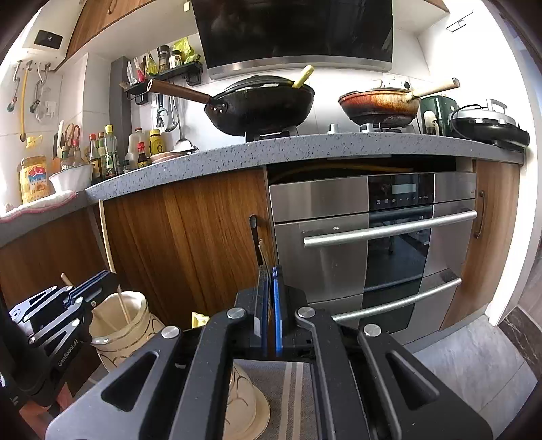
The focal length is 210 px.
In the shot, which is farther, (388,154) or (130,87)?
(130,87)

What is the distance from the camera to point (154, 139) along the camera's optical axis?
824 mm

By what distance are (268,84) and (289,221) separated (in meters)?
0.365

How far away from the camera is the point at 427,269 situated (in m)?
0.441

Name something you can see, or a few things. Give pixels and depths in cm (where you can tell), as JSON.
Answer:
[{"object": "rusty pan", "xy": [379, 105], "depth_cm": 51.2}, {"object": "black wok", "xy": [261, 108], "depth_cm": 50.4}, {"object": "grey speckled counter", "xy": [305, 149], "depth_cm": 34.1}, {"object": "steel oven", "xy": [373, 244]}, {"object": "striped grey cloth", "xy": [295, 399], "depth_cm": 17.7}]

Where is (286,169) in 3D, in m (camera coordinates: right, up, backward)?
(0.035, 0.105, -0.405)

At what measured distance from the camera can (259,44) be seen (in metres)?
0.657

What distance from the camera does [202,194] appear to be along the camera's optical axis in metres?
0.396

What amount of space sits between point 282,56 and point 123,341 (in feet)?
3.404

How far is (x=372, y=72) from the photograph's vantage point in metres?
0.763

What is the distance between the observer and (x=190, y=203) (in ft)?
1.319

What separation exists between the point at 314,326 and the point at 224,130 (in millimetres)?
646

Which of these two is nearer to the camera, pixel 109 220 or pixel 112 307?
pixel 112 307

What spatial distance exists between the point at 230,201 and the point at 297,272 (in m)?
0.207

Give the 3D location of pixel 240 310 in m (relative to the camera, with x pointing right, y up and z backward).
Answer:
(-0.012, -0.038, -0.083)

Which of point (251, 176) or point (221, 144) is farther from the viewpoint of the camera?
point (221, 144)

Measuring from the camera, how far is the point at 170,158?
74.5cm

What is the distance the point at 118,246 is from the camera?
1.443 feet
